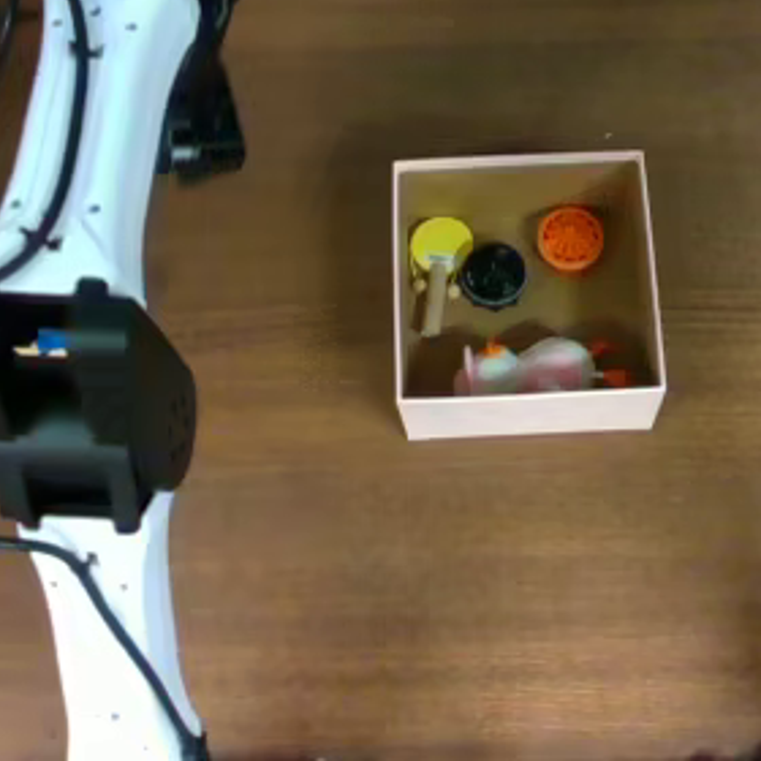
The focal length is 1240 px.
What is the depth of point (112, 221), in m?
0.54
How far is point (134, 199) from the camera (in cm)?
56.6
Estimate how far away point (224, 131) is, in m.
0.77
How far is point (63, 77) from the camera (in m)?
0.56
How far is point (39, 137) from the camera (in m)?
0.55
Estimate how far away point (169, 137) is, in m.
0.75
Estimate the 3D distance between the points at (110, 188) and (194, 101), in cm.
19.3
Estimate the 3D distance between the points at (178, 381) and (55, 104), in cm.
13.8
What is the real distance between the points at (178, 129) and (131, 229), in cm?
19.6
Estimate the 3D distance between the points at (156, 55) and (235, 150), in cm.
19.2
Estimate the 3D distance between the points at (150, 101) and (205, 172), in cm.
22.0
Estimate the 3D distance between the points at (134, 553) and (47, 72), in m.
0.23
